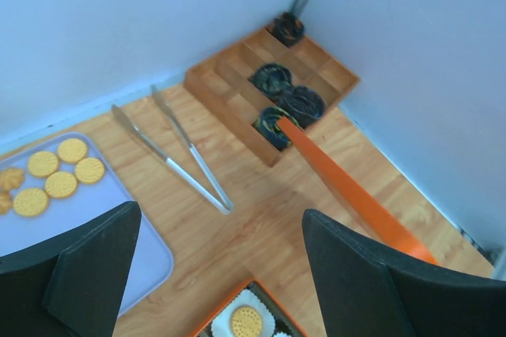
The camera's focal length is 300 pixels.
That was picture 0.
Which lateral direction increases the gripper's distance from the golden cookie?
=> Right.
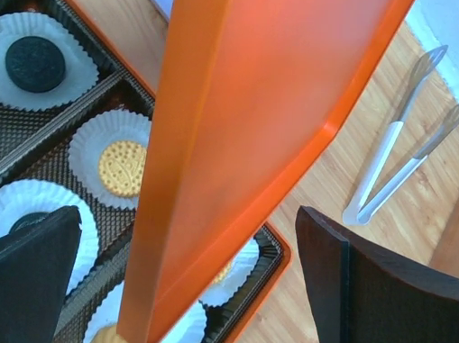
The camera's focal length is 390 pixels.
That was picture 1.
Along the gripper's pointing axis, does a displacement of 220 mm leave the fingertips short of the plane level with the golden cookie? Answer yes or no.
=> No.
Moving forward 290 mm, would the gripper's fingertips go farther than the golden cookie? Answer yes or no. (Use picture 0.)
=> Yes.
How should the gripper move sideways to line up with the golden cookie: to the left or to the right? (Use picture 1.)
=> Left.
